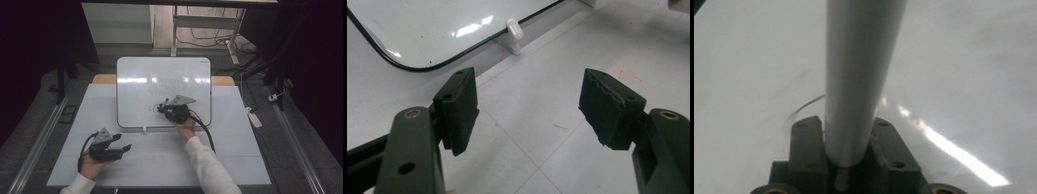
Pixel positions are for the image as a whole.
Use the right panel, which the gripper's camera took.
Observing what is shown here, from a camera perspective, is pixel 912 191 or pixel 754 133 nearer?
pixel 912 191

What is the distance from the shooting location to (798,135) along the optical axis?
0.300 feet

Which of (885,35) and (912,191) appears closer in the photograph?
(885,35)

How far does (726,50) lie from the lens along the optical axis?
0.184m

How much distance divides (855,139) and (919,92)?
2.06 inches

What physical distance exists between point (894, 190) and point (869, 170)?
0.45 inches

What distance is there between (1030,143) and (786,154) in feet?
0.278

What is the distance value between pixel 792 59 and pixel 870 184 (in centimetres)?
9.3

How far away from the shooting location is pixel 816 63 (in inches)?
5.92

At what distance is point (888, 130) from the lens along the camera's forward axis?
11.6 centimetres

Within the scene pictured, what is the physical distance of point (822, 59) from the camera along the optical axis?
0.150 m

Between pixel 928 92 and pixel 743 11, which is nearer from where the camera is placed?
pixel 928 92

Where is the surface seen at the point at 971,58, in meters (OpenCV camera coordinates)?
(0.036, -0.013, 0.122)

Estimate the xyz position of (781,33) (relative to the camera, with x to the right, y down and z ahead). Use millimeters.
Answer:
(-44, -33, 169)

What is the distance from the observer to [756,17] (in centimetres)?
18.5

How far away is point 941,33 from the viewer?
0.131 metres

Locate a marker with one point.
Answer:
(861,42)

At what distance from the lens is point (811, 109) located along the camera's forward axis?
0.141 metres
